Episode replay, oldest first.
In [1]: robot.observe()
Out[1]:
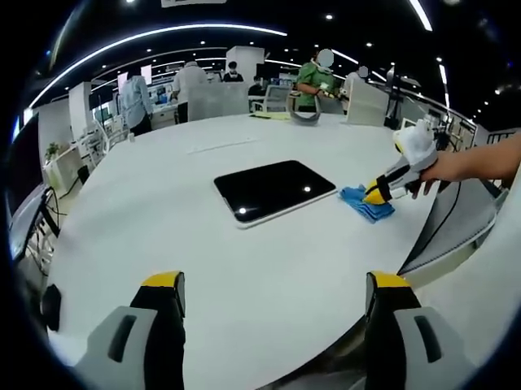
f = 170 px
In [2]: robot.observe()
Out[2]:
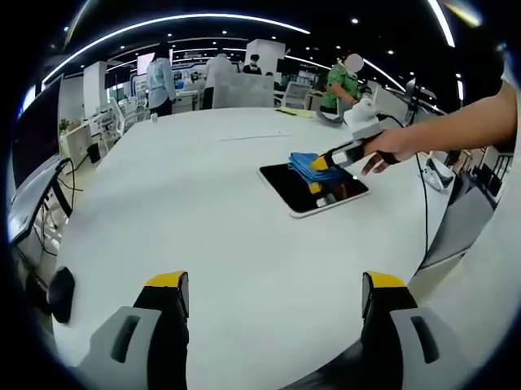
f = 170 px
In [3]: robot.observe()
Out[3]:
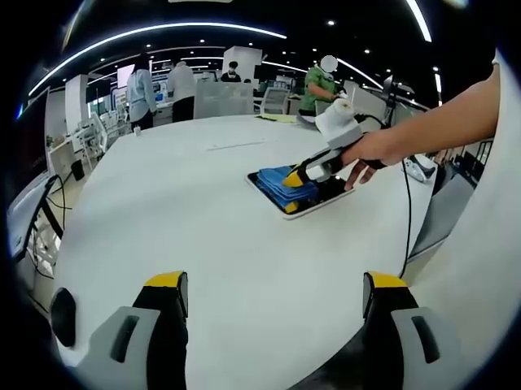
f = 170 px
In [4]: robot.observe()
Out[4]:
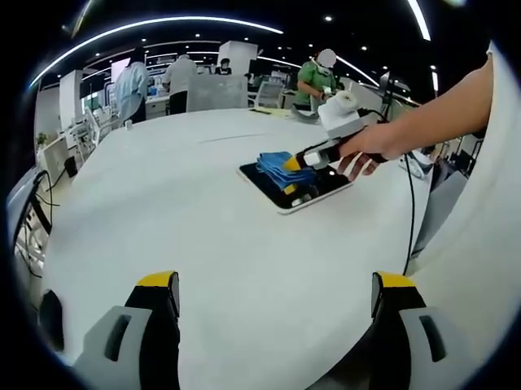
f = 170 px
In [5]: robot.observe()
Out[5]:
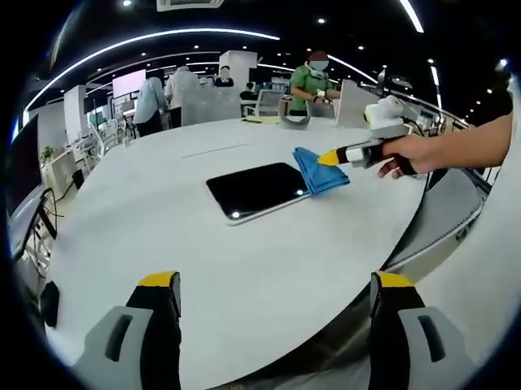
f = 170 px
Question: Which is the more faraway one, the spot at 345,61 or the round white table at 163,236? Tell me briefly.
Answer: The farther one is the spot at 345,61.

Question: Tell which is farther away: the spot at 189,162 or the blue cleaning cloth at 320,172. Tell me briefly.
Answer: Looks like the spot at 189,162.

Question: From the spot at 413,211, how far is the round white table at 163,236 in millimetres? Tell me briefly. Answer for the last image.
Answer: Around 573 mm.

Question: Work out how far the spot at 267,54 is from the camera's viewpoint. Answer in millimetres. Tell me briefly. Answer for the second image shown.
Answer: Depth: 4251 mm.

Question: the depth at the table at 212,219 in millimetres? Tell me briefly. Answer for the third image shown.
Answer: The table at 212,219 sits about 285 mm away.

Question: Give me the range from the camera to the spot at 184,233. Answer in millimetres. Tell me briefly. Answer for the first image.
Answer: About 252 mm.

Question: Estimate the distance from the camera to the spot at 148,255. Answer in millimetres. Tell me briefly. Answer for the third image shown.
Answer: Around 204 mm.

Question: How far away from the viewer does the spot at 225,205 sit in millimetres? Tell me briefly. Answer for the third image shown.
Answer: Depth: 320 mm.

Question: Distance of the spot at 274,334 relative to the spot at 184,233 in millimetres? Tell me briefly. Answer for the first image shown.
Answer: Around 201 mm, point to point.

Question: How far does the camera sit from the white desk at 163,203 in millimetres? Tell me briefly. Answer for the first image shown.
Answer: Roughly 310 mm from the viewpoint.

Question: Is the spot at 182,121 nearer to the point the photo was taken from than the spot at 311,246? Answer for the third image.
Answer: No.

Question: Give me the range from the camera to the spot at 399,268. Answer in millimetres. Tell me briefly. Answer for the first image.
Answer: About 202 mm.

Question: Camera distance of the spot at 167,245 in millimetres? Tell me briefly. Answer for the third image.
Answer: Looks like 226 mm.

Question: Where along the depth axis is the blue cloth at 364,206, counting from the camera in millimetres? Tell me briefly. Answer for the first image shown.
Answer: About 311 mm from the camera.

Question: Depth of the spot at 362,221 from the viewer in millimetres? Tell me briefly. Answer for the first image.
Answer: I'd estimate 288 mm.

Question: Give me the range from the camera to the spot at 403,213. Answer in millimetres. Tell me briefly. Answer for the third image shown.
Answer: The depth is 353 mm.

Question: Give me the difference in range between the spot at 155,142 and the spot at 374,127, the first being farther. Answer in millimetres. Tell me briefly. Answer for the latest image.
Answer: 477 mm, approximately.

